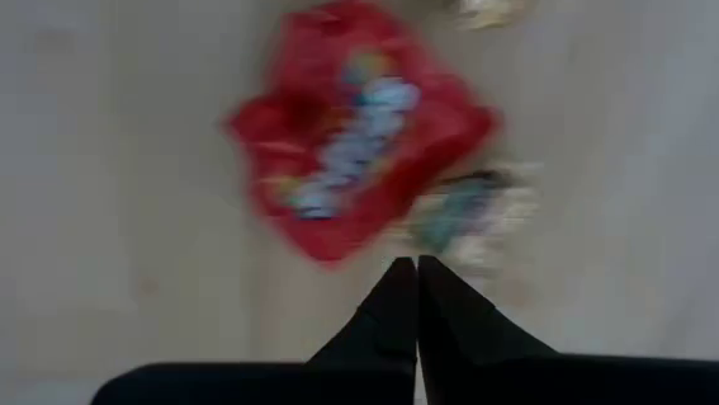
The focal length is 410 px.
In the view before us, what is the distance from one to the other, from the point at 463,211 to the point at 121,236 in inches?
4.93

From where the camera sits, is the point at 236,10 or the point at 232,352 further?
the point at 232,352

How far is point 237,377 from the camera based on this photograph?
0.036 meters

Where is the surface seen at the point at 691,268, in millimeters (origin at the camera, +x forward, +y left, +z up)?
(154, -126, -25)

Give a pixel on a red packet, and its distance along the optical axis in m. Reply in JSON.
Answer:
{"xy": [351, 123], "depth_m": 0.110}

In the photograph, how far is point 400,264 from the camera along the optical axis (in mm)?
98

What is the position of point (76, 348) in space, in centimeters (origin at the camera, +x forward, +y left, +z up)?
(18.0, 12.4, -6.4)

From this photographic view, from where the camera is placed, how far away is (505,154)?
0.445 ft

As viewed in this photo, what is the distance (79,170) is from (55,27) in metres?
0.046

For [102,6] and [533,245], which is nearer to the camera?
[102,6]

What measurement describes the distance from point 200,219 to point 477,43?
0.110m

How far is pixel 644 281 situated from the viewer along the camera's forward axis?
0.157 meters

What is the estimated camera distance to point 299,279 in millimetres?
160

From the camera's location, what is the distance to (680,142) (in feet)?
0.434

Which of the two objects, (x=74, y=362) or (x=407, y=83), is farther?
(x=74, y=362)

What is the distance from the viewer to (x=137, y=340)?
0.177 m

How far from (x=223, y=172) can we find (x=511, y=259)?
0.109 meters

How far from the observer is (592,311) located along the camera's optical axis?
0.537 ft
